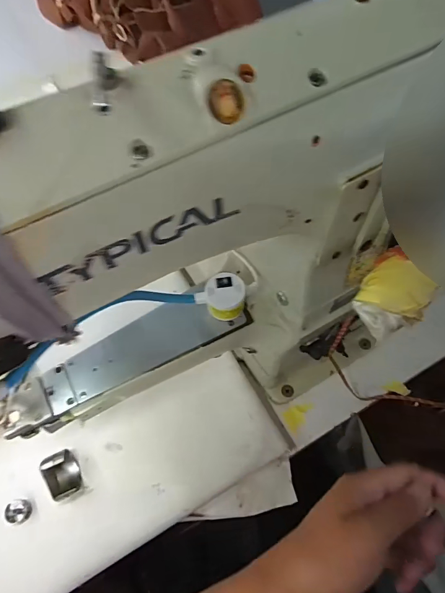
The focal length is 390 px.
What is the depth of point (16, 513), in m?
0.415
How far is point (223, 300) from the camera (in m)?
0.354
